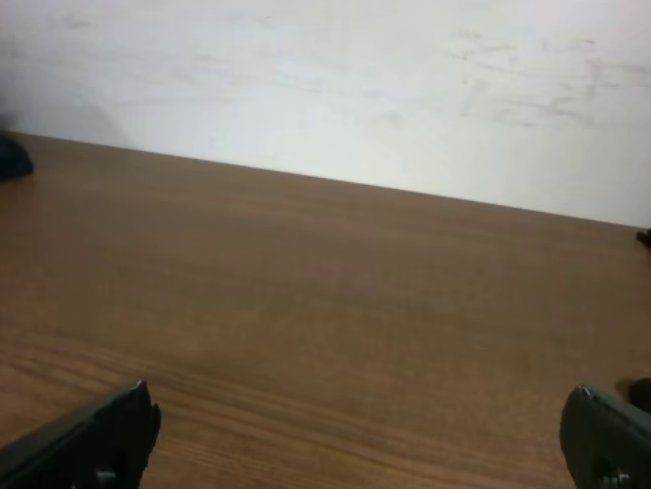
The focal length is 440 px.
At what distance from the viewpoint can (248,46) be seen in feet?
1.890

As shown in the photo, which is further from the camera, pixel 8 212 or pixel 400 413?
pixel 8 212

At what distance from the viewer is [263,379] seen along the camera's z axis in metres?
0.316

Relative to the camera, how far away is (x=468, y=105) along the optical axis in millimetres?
536

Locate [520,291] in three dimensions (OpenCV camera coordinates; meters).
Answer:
(0.191, 0.046, 0.417)

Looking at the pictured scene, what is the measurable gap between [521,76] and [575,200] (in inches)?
7.04

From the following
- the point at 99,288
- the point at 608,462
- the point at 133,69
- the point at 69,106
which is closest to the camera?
the point at 608,462

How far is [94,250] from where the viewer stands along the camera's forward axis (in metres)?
0.454

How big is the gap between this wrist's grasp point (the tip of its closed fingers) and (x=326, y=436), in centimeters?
20.2

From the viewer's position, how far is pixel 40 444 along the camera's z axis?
2.65 inches

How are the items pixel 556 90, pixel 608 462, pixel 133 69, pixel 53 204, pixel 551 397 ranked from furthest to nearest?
pixel 133 69 → pixel 53 204 → pixel 556 90 → pixel 551 397 → pixel 608 462

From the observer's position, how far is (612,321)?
38.2 centimetres

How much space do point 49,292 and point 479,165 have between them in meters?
0.495

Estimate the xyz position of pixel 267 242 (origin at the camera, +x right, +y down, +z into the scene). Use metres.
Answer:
(-0.060, -0.002, 0.479)

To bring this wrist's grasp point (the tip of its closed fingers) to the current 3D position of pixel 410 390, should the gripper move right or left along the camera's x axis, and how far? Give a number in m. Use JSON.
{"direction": "right", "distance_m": 0.054}

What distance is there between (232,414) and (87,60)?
587 millimetres

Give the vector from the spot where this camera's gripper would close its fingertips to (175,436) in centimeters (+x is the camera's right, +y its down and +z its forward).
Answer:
(-9.8, 8.3, 18.1)

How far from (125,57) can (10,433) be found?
523 mm

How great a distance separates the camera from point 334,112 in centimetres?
58.7

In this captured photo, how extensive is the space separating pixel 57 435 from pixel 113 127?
71.3 centimetres

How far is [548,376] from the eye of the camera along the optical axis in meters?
0.322

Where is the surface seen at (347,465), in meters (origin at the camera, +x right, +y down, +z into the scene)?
(0.014, 0.131, 0.260)

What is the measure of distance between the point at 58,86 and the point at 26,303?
1.450 feet

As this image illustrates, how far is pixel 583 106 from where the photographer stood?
1.641 feet

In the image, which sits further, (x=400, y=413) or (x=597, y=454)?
(x=400, y=413)

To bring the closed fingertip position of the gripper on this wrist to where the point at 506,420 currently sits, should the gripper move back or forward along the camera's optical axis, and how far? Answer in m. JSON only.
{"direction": "forward", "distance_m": 0.195}

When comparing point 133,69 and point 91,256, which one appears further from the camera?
point 133,69
